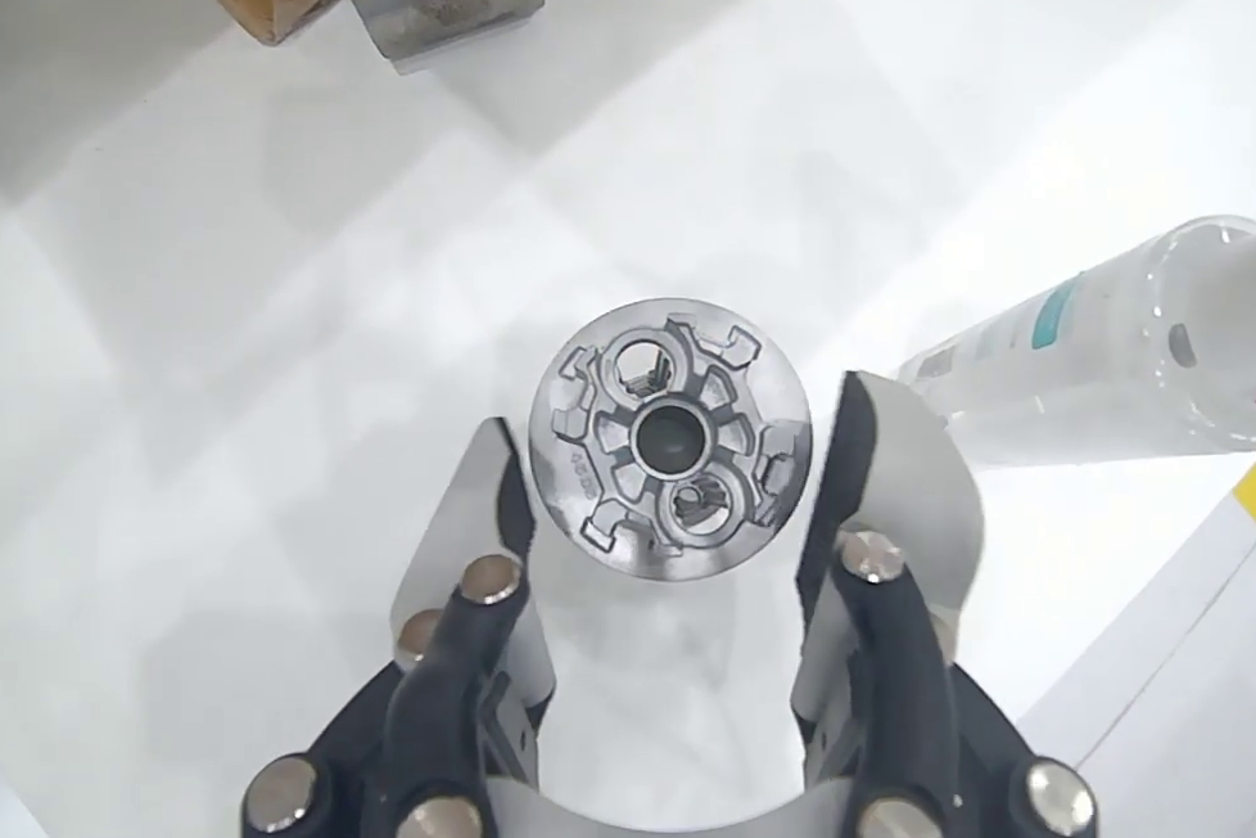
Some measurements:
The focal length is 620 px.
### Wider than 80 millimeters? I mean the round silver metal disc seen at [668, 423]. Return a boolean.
False

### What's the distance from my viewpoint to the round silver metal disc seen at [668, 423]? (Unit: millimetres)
117

